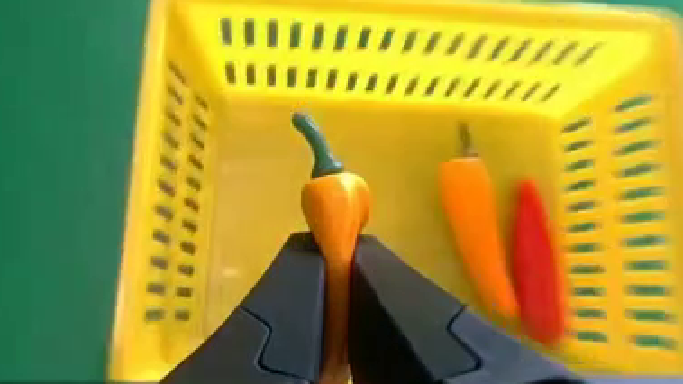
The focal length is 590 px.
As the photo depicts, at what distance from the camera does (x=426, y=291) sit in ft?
0.27

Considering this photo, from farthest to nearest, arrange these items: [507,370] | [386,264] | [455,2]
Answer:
[455,2], [386,264], [507,370]

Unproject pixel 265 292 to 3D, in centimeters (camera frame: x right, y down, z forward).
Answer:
(-1.0, 1.4, 8.0)

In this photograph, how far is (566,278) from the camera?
7.91 inches

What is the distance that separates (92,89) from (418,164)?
12.1cm

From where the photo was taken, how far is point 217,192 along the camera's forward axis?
199 mm

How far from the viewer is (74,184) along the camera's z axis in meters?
0.20

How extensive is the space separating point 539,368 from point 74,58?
0.653 feet

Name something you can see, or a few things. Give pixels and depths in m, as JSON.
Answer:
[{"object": "yellow basket", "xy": [415, 60], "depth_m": 0.186}, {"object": "red chili", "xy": [536, 260], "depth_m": 0.198}, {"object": "orange chili", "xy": [478, 231], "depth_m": 0.199}, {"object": "orange pepper", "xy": [332, 215], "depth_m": 0.098}]

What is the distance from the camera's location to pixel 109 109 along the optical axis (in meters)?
0.21

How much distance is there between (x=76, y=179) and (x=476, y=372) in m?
0.17

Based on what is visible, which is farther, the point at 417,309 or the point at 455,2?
the point at 455,2

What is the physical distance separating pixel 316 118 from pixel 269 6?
58mm

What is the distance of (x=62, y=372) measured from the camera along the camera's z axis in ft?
0.61

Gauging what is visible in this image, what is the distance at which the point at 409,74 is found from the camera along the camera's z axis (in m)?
0.19

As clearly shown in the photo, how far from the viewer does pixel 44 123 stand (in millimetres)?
201

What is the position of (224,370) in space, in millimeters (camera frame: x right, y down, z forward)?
(-12, 18, 60)

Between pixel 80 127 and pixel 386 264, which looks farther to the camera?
pixel 80 127
